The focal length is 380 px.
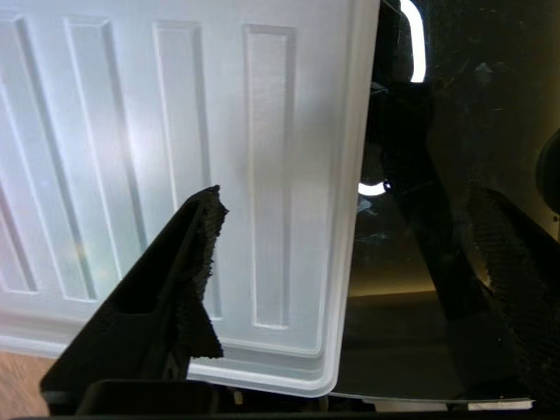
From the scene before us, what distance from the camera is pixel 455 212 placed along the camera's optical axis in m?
0.208

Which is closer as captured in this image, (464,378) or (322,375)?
(322,375)

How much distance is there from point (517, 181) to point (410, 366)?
15.2 cm

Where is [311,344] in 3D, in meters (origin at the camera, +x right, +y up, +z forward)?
(0.016, -0.065, 0.182)

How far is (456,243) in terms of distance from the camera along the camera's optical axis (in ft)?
0.709

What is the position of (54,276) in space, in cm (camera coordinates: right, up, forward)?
(-11.2, -3.3, 19.5)

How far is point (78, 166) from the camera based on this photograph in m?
0.173

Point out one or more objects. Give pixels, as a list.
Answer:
- ribbed lid [169, 145]

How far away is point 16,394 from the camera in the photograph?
1.164 m

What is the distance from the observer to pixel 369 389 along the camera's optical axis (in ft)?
0.932

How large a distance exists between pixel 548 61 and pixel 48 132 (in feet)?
0.753

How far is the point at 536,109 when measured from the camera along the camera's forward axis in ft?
0.578

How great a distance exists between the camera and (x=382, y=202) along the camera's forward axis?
0.703 feet

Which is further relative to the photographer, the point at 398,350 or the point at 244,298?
the point at 398,350

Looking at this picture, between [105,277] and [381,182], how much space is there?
0.153 metres

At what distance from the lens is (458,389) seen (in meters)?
0.266

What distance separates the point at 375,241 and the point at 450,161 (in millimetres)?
64
